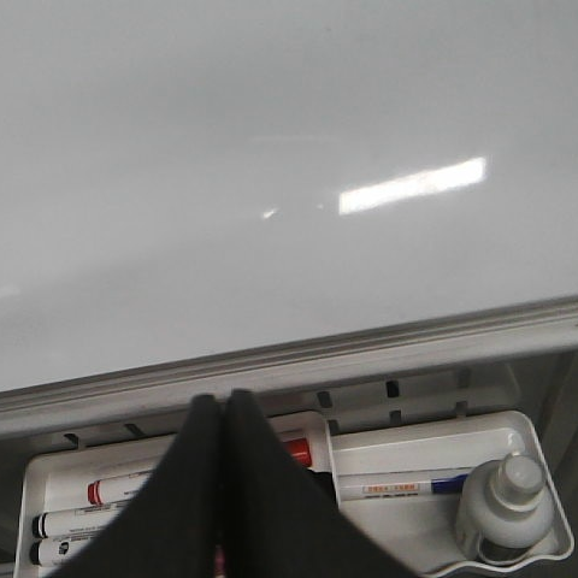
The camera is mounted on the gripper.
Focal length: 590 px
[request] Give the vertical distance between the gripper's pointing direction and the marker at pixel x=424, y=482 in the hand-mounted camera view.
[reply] down: 17.0 cm
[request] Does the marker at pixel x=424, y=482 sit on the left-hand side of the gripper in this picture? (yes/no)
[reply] no
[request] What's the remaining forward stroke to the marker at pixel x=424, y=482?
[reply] 19.1 cm
